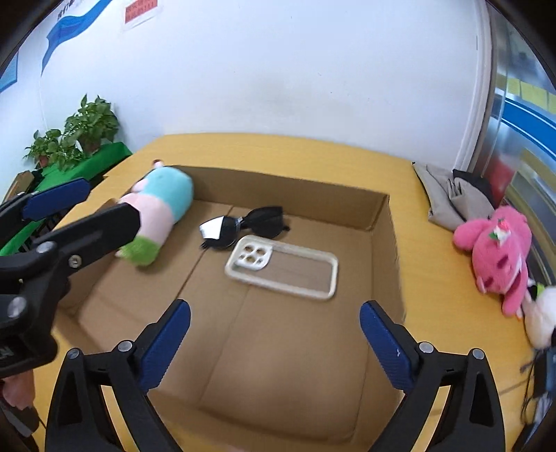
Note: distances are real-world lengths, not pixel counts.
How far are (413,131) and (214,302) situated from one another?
0.82m

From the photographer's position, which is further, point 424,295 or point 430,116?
point 430,116

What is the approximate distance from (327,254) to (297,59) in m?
0.67

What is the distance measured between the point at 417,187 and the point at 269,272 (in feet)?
1.67

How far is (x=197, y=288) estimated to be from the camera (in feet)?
0.90

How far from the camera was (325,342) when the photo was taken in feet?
0.74

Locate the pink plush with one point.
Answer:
[497, 252]

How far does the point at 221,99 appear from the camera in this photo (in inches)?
27.13

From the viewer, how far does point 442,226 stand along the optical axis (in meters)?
0.38

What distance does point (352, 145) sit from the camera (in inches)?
27.71

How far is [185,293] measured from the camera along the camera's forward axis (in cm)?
26.8

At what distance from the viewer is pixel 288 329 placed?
0.785ft

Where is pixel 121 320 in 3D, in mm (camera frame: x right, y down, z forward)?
(-216, 113, 227)

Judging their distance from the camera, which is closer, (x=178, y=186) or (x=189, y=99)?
(x=178, y=186)

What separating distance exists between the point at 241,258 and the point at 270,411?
0.21 metres

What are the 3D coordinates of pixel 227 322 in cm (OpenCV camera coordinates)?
(-5.8, 10.0, 24.3)

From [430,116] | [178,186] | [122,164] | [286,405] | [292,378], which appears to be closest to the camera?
[286,405]

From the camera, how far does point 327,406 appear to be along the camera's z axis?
0.17m
